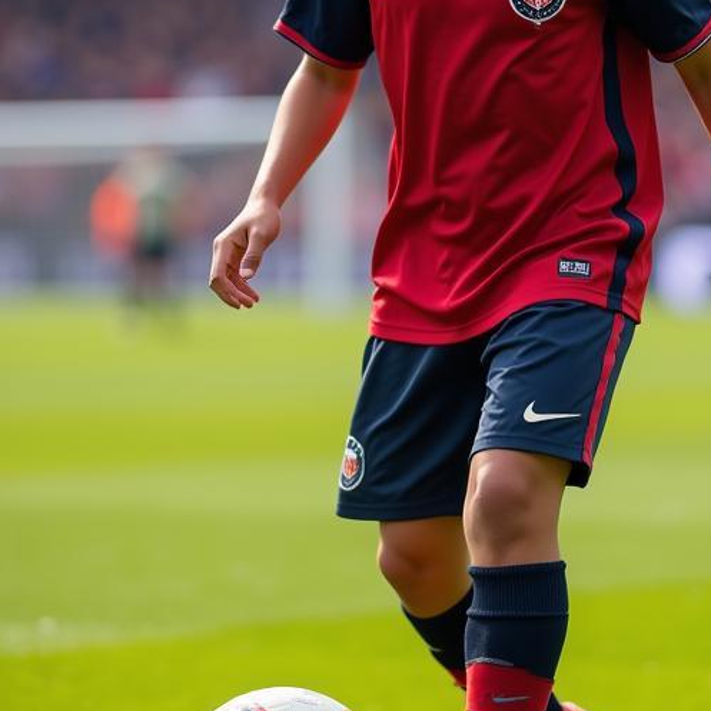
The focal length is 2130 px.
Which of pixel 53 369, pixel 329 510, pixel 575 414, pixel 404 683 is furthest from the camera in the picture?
pixel 53 369

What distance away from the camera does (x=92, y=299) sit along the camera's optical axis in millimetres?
31619

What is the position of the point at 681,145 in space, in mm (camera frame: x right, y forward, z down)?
(4872, 31558, -3139)

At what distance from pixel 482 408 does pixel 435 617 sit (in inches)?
19.3

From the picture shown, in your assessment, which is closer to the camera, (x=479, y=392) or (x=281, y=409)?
(x=479, y=392)

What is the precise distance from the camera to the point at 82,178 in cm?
3141

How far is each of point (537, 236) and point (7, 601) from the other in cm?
355

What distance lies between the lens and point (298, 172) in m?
4.03

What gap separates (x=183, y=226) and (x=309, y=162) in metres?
26.2

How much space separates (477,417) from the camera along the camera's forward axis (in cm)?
378

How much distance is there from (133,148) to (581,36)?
2745 cm

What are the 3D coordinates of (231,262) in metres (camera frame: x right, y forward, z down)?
(-0.23, 3.88, -0.17)

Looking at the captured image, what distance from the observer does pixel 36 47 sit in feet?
125

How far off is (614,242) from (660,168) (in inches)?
6.7

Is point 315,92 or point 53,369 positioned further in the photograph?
point 53,369

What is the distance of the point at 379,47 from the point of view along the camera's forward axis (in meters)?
3.89

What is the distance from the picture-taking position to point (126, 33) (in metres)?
37.8

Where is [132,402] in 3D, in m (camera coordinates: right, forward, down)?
(-1.53, 14.71, 0.32)

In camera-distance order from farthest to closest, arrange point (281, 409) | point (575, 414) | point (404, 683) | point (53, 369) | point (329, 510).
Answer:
point (53, 369), point (281, 409), point (329, 510), point (404, 683), point (575, 414)

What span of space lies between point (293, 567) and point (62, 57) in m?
31.3

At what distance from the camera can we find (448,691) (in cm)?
544

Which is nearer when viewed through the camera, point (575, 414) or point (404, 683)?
point (575, 414)

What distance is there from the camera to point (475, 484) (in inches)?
140
